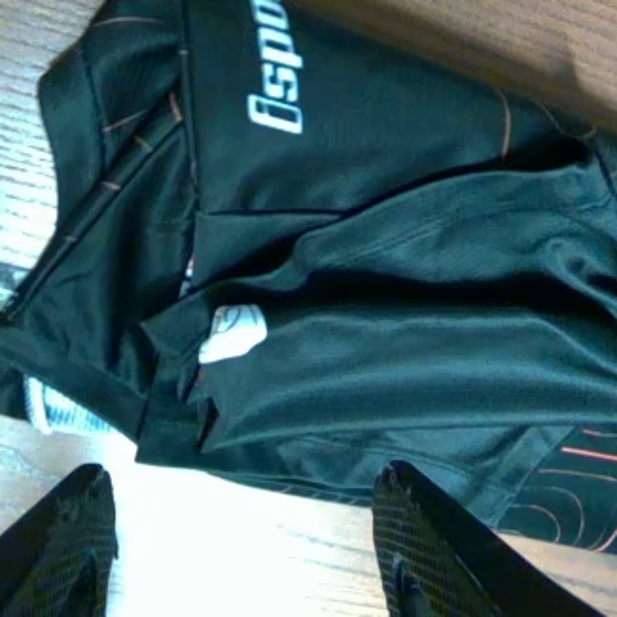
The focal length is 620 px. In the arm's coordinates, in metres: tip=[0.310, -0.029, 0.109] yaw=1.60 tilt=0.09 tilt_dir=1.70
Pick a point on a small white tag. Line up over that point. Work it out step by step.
Small white tag: pixel (237, 322)
Going straight down, the gripper lands at: (215, 251)
Gap right in the picture ≈ 0.006 m
Gap up in the picture ≈ -0.022 m
Picture right, in the arm's axes = (cos(yaw), sin(yaw)) = (cos(1.60), sin(1.60)) = (-0.029, 1.000)
Picture up, in the arm's axes = (-sin(yaw), cos(yaw)) = (-1.000, -0.029)
Move = gap right × picture right + gap up × picture up = 0.006 × (-0.029, 1.000) + (-0.022) × (-1.000, -0.029) = (0.022, 0.007) m
Target = tip + move = (0.310, -0.029) + (0.022, 0.007) = (0.332, -0.022) m
Distance to move = √(0.022² + 0.007²) = 0.023 m
Lined up already (within 0.02 m)? 0.023 ≥ 0.02, so no
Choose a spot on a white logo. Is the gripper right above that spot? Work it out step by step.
White logo: pixel (275, 114)
Going straight down, the gripper lands at: (215, 251)
Gap right in the picture ≈ 0.016 m
Gap up in the picture ≈ 0.040 m
Picture right, in the arm's axes = (cos(yaw), sin(yaw)) = (cos(1.60), sin(1.60)) = (-0.029, 1.000)
Picture up, in the arm's axes = (-sin(yaw), cos(yaw)) = (-1.000, -0.029)
Move = gap right × picture right + gap up × picture up = 0.016 × (-0.029, 1.000) + 0.040 × (-1.000, -0.029) = (-0.040, 0.015) m
Target = tip + move = (0.310, -0.029) + (-0.040, 0.015) = (0.270, -0.014) m
Distance to move = √((-0.040)² + 0.015²) = 0.043 m
Lined up (within 0.02 m)? 0.043 ≥ 0.02, so no
